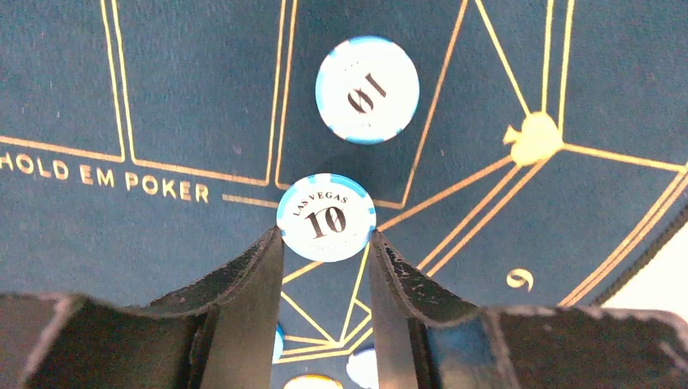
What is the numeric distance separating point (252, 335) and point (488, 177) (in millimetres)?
119

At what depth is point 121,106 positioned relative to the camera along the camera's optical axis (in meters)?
0.14

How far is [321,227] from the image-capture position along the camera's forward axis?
14.0cm

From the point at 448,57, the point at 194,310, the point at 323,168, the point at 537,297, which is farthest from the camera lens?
the point at 537,297

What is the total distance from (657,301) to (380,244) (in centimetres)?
19.0

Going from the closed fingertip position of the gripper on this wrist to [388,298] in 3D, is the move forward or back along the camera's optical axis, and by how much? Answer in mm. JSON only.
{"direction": "back", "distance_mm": 63}

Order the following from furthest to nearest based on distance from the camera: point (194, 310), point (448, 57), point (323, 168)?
point (323, 168), point (448, 57), point (194, 310)

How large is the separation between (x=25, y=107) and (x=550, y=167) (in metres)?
0.22

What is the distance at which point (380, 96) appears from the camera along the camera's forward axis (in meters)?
0.14

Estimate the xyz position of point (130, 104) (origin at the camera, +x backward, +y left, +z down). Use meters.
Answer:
(-0.141, 0.086, -0.037)

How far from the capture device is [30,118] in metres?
0.14

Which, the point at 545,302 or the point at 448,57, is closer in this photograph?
the point at 448,57

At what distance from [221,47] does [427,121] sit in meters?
0.09

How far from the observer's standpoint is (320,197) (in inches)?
5.30

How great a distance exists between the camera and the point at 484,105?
0.14m

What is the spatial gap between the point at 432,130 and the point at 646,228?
0.397 ft

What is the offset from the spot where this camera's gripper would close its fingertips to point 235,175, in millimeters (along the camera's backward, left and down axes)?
(-7, 42, -27)

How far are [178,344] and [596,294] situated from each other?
218 millimetres

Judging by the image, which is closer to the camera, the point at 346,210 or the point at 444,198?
the point at 346,210

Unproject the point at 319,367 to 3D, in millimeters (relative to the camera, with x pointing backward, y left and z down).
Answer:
(-224, 15, 110)

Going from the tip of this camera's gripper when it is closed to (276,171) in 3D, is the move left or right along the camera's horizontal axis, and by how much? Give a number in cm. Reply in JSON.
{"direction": "left", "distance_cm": 2.4}

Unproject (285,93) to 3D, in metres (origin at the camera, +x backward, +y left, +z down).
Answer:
(-0.139, 0.023, -0.041)

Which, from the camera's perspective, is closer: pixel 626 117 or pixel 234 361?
pixel 234 361

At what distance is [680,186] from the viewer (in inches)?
6.19

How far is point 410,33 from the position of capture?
0.13 meters

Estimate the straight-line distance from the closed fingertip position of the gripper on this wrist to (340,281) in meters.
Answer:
0.05

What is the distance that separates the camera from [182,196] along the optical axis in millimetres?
162
